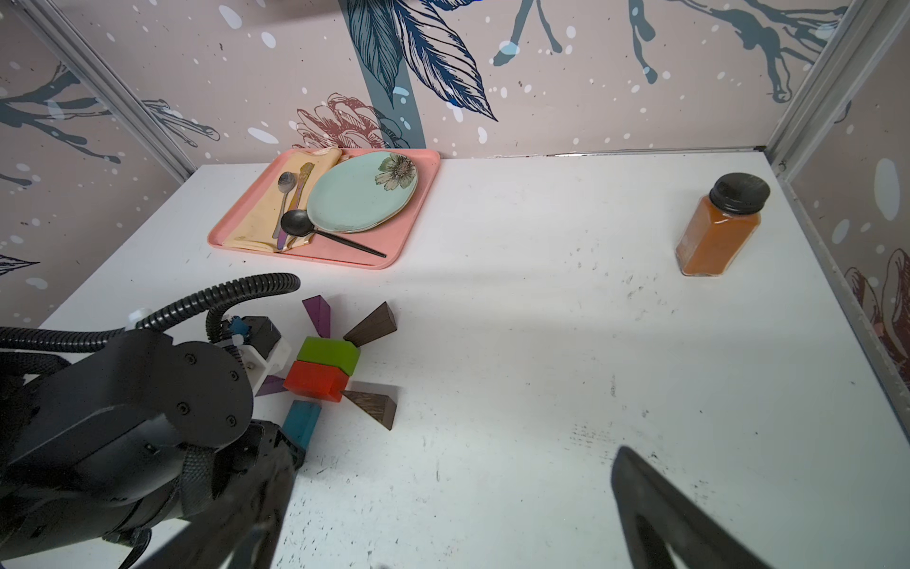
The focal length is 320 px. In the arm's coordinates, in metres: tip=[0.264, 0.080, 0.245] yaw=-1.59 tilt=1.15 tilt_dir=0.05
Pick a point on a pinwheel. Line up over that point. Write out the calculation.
Pinwheel: at (326, 366)
Spot straight below the gripper: (495, 526)
Gap right in the picture ≈ -0.179 m
Gap up in the picture ≈ 0.136 m
Picture right, in the arm's axes = (cos(yaw), sin(yaw)) = (cos(-1.59), sin(-1.59)) = (-0.019, -1.000)
Picture up, in the arm's axes = (-sin(yaw), cos(yaw)) = (1.000, -0.019)
Move = gap right × picture right + gap up × picture up = -0.179 × (-0.019, -1.000) + 0.136 × (1.000, -0.019) = (0.139, 0.176) m
Target = tip + move = (0.264, 0.080) + (0.139, 0.176) = (0.403, 0.256) m
Length of the move = √(0.139² + 0.176²) = 0.224 m
Lined up to begin with (within 0.02 m)? 0.224 ≥ 0.02, so no
